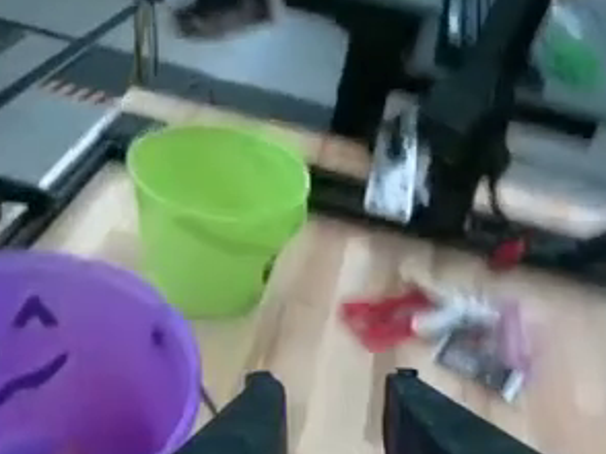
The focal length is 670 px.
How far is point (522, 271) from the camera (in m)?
0.699
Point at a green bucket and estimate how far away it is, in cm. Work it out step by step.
Pixel: (221, 178)
Edges: (218, 126), (218, 316)
Size in the image = 316 - 126 = 190 px
True size ≈ 17.0 cm
Depth = focal length × true size / size in the image = 670 × 17.0 / 190 = 59.9 cm
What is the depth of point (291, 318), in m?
0.584
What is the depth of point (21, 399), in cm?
43.3
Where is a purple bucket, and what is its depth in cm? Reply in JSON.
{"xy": [11, 380], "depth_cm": 42.5}
